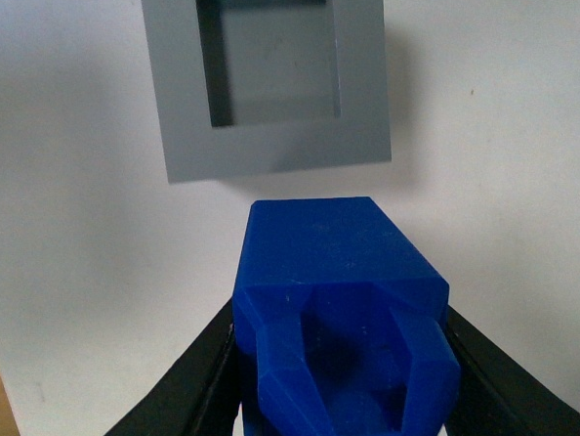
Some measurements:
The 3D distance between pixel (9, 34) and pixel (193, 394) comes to 0.235 m.
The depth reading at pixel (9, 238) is 0.224 m.
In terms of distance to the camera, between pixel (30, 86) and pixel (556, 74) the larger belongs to pixel (556, 74).
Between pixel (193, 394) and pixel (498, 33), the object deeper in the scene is pixel (498, 33).
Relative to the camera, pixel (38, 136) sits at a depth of 0.218 m.
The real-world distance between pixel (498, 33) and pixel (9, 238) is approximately 0.317 m.
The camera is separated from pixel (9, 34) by 0.209 m.
